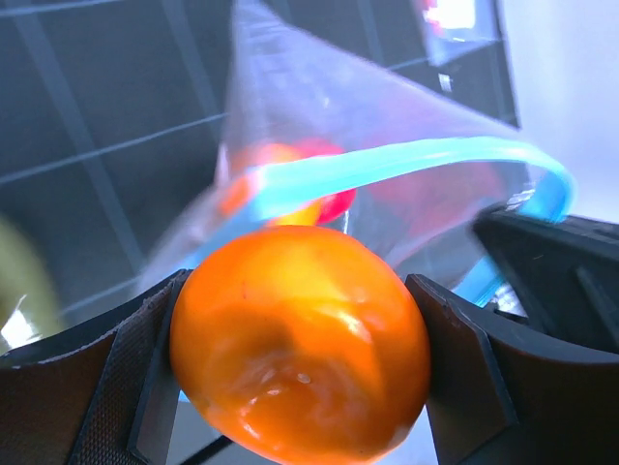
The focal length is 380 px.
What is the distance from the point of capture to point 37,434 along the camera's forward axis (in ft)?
0.202

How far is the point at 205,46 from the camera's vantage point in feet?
1.106

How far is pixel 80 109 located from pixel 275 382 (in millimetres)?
297

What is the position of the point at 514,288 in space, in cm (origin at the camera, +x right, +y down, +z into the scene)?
(7.8, 2.0, 14.4)

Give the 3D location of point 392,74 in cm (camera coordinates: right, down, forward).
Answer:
(9.6, -18.8, 44.4)

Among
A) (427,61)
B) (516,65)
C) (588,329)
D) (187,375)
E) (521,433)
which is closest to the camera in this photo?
(521,433)

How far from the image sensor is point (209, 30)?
33.8cm

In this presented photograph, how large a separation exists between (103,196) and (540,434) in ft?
1.070

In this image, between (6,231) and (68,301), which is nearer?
(6,231)

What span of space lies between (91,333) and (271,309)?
0.041 meters

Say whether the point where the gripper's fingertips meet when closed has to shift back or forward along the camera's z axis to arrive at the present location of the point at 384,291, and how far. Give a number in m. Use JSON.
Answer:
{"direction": "back", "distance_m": 0.048}

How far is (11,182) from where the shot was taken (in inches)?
10.91

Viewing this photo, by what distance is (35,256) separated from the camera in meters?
0.288

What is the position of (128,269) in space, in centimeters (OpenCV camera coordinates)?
(-15.5, 3.0, 32.1)

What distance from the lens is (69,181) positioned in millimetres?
295

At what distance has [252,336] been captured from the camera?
9.1cm

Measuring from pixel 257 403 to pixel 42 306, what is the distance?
279 millimetres

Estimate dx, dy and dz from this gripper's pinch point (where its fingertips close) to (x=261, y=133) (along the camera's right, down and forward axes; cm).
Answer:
(-4.4, -11.6, 21.6)

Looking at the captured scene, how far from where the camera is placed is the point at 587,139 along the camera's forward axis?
55.1cm

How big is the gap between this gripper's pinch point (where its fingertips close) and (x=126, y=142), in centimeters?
24.0

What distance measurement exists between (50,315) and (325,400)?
0.292 m

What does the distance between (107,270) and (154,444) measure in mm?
245

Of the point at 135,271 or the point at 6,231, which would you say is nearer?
the point at 6,231

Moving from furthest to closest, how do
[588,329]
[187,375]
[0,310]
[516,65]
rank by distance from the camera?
[516,65], [0,310], [588,329], [187,375]

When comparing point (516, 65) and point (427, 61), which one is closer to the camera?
point (427, 61)

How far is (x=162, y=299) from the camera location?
4.41 inches

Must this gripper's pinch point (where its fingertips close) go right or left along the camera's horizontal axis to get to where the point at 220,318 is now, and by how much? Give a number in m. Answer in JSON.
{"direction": "left", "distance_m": 0.019}
